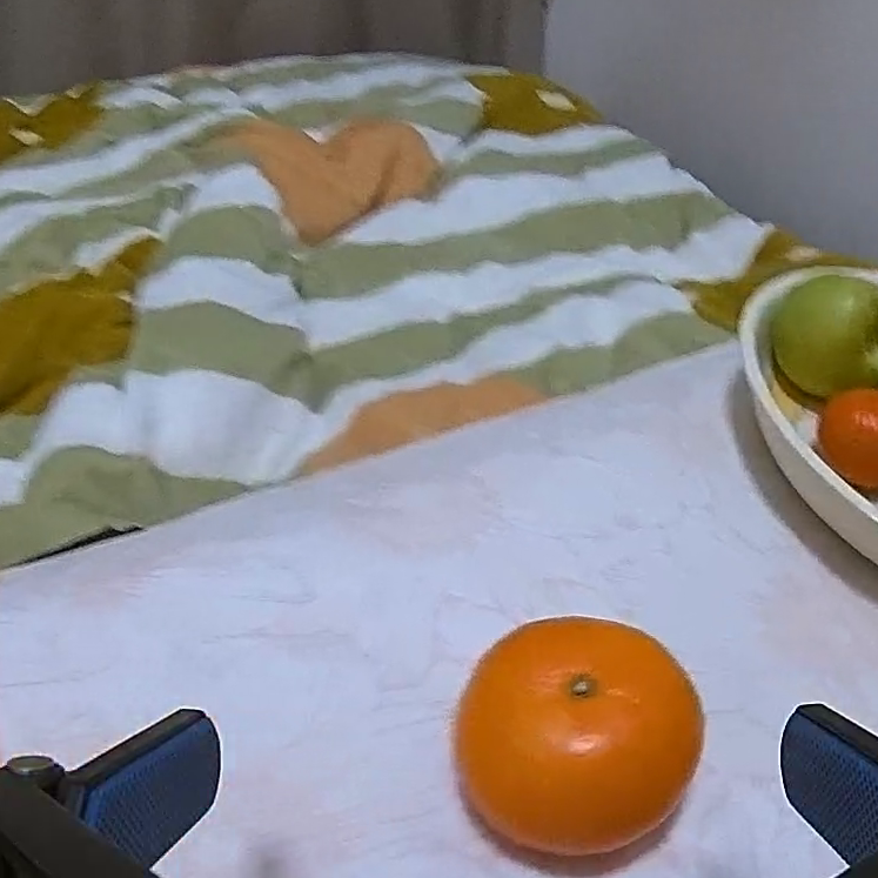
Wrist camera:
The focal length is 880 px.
Query: How wide must the gripper open to fit around the orange?
Result: I'd put it at 2.3 inches.
